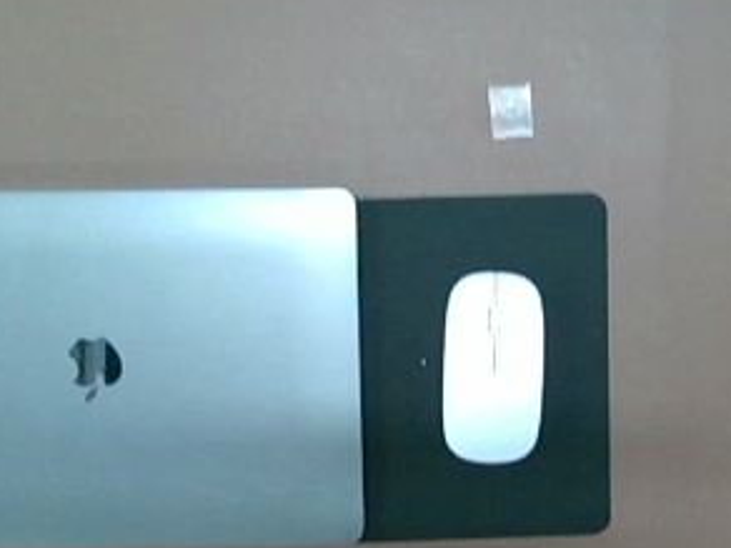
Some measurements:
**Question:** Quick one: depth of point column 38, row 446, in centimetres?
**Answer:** approx. 58.6 centimetres

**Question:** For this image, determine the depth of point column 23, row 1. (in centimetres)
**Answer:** approx. 59.0 centimetres

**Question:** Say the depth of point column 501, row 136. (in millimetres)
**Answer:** approx. 570 millimetres

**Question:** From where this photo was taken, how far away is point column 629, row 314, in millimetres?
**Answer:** approx. 567 millimetres

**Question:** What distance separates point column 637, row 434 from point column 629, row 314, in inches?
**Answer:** approx. 2.9 inches

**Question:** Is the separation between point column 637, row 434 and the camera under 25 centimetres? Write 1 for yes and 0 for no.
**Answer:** 0

